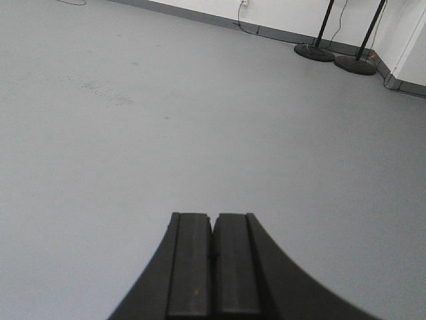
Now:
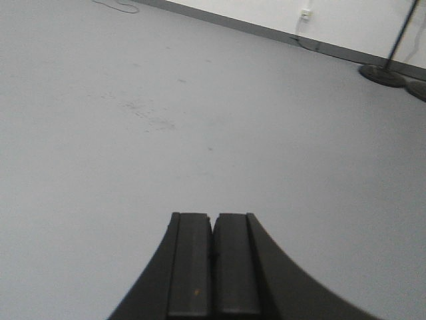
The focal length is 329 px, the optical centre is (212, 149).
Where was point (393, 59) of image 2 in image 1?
[322, 37]
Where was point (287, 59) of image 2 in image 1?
[231, 41]
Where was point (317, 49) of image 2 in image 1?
[257, 33]
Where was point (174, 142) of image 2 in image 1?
[133, 114]
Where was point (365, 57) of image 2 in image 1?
[298, 37]
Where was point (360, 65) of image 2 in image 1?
[294, 45]
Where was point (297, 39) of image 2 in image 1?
[238, 24]
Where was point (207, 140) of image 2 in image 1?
[163, 111]
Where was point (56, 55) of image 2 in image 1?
[10, 45]
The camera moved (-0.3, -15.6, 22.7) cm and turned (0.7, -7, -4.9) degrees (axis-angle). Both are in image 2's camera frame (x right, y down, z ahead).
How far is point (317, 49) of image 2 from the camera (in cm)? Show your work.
In image 1: (257, 33)
Lens distortion: small
Without the rotation = (257, 33) rotated by (-0.7, 7, 4.9) degrees = (308, 41)
Disparity in x = 308 - 317 = -9 px, too small to triangulate
Estimated depth ≈ 295.5 cm
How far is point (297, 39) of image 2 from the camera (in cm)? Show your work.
In image 1: (238, 24)
Lens distortion: small
Without the rotation = (238, 24) rotated by (-0.7, 7, 4.9) degrees = (289, 31)
Disparity in x = 289 - 297 = -8 px, too small to triangulate
Estimated depth ≈ 297.9 cm
